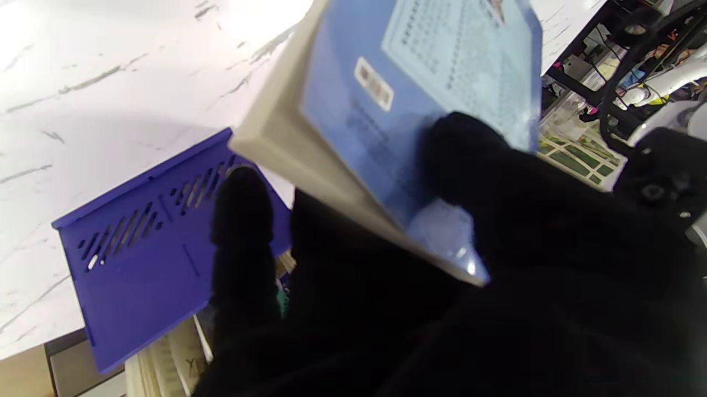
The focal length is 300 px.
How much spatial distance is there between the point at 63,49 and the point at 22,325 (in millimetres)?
264

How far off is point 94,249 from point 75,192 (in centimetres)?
4.5

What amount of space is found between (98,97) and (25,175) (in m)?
0.069

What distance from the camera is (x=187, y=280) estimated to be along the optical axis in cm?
20.9

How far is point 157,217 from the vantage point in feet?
0.761

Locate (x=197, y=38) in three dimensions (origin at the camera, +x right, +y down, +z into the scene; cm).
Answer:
(-9.9, -10.9, 20.4)

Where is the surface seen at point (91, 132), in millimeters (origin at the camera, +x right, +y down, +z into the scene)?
(-168, -45, 200)

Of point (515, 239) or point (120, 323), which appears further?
point (120, 323)

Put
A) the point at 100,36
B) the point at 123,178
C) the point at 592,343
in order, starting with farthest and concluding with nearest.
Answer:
the point at 123,178, the point at 100,36, the point at 592,343

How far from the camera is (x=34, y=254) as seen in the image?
23.1 centimetres

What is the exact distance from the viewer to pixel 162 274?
209 millimetres

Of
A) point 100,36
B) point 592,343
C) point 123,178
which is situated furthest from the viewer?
point 123,178

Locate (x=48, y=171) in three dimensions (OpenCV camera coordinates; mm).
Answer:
(-197, -18, 199)

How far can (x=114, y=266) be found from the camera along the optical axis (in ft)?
0.691

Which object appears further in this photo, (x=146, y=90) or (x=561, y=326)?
(x=146, y=90)

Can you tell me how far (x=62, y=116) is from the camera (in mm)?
182

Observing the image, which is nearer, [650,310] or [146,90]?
[650,310]

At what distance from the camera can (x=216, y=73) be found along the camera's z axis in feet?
0.756

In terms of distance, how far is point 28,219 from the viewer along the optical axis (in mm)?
210

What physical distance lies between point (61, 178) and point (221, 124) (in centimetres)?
11.9

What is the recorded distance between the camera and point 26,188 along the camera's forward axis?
19.6 cm

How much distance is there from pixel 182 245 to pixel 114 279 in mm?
47

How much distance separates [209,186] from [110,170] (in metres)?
0.070
